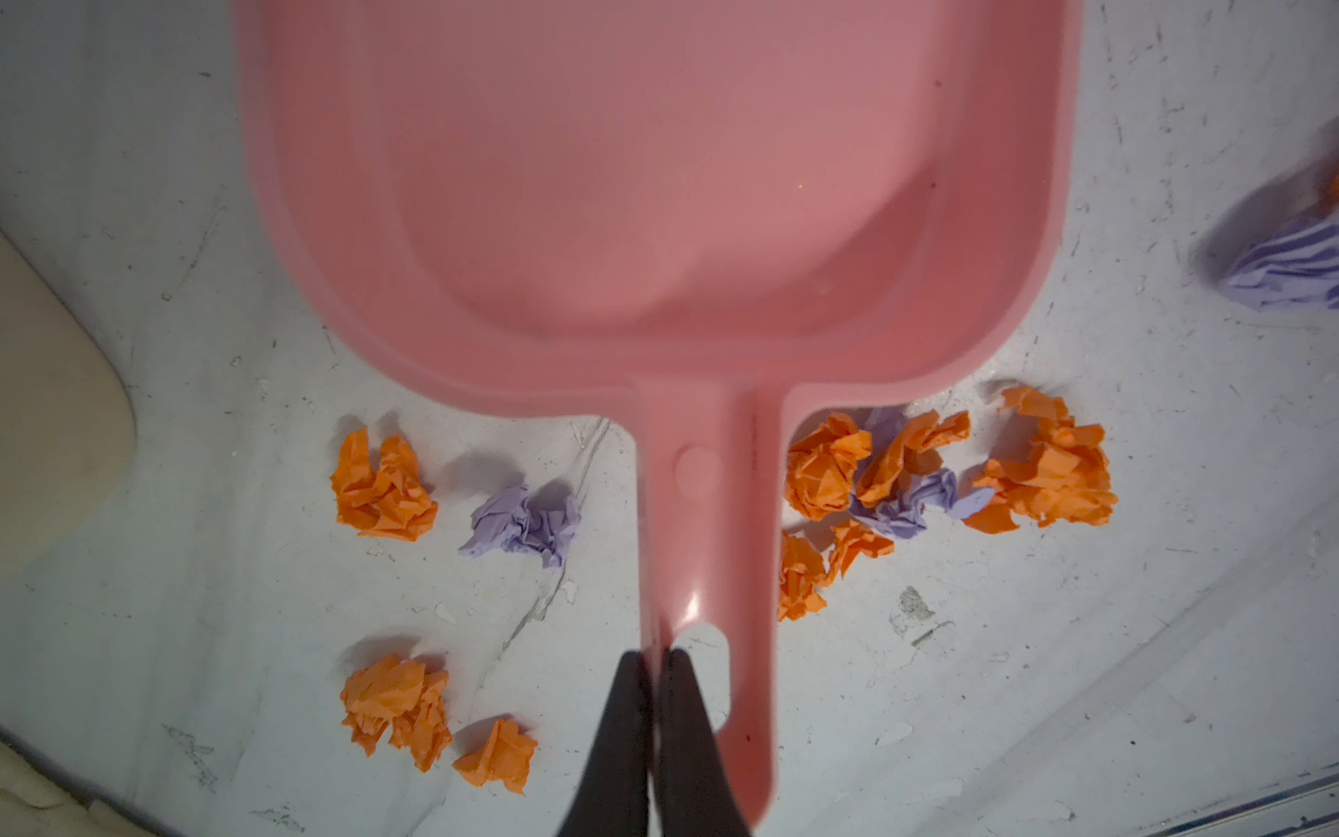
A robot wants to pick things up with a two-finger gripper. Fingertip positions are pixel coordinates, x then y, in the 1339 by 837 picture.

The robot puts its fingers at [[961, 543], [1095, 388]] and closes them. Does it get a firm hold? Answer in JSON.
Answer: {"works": true}

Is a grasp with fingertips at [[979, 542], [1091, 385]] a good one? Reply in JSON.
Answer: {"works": true}

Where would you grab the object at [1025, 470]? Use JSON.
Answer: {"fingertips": [[941, 543], [1097, 377]]}

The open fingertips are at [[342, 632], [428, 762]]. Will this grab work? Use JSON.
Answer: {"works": true}

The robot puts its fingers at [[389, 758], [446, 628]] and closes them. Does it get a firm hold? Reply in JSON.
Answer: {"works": true}

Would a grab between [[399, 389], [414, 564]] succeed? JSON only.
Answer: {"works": true}

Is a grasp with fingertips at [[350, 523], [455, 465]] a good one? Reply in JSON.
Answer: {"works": true}

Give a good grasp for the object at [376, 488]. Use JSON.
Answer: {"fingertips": [[395, 398], [411, 557]]}

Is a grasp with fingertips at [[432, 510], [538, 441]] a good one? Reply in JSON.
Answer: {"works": false, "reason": "slips"}

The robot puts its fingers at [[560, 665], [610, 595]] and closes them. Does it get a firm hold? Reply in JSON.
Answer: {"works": false, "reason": "misses"}

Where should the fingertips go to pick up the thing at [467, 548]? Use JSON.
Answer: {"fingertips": [[525, 565], [527, 453]]}

